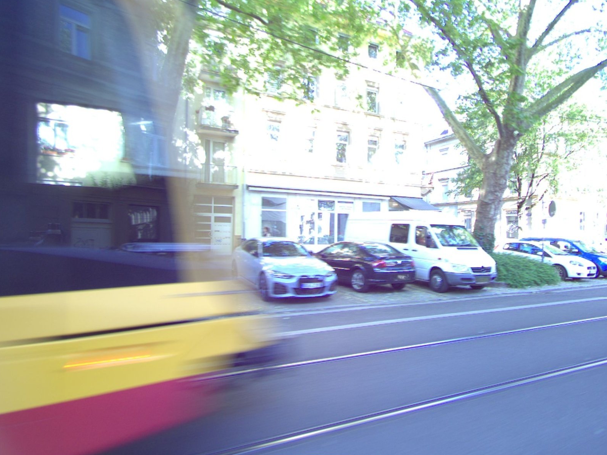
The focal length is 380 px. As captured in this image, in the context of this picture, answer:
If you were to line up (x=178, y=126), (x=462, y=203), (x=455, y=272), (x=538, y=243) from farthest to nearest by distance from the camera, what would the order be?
1. (x=462, y=203)
2. (x=538, y=243)
3. (x=455, y=272)
4. (x=178, y=126)

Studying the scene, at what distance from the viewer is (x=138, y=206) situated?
189 centimetres

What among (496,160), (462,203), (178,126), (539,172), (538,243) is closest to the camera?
(178,126)

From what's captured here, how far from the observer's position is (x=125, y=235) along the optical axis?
1924mm

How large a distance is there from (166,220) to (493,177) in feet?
47.9

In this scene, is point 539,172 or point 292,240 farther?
point 539,172

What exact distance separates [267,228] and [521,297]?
31.4 ft

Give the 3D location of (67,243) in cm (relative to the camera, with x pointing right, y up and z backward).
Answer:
(-107, -7, -175)

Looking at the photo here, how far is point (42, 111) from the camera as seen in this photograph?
5.91ft

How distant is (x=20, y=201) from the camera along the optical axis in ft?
6.02

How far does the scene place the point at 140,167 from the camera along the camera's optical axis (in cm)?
194

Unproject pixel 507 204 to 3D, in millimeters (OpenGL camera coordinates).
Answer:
(19485, 2108, -35512)

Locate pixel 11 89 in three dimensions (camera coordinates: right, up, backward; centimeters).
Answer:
(-126, 57, -167)

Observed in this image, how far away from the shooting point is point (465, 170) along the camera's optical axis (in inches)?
1313

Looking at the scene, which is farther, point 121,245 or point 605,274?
point 605,274

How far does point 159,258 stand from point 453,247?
10.7 m

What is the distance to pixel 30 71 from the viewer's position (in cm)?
170

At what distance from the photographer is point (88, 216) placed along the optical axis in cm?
188

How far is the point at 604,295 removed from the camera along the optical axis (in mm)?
9666

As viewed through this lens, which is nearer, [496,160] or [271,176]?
[271,176]

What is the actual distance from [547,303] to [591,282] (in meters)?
7.46

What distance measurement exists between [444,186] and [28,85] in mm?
45036

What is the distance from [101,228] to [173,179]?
420 millimetres
